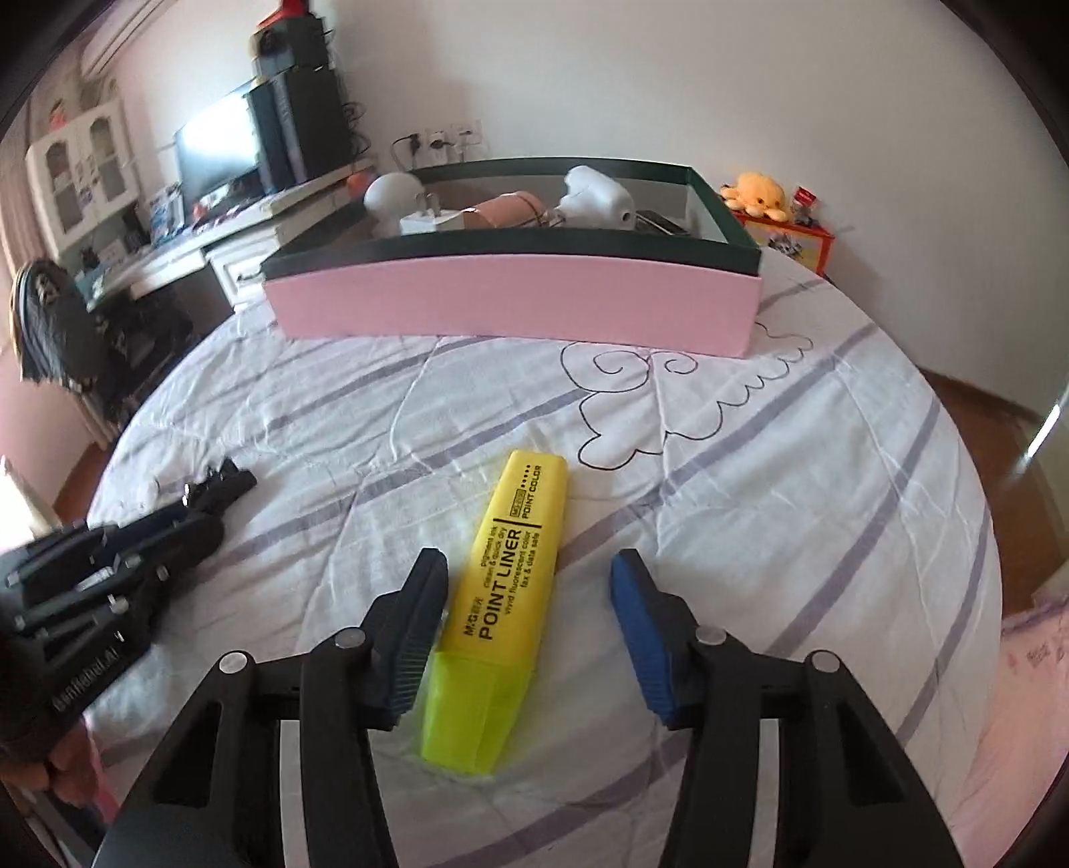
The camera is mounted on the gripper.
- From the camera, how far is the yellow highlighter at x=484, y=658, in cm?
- Its depth is about 9.3 cm.
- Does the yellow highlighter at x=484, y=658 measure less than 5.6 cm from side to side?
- yep
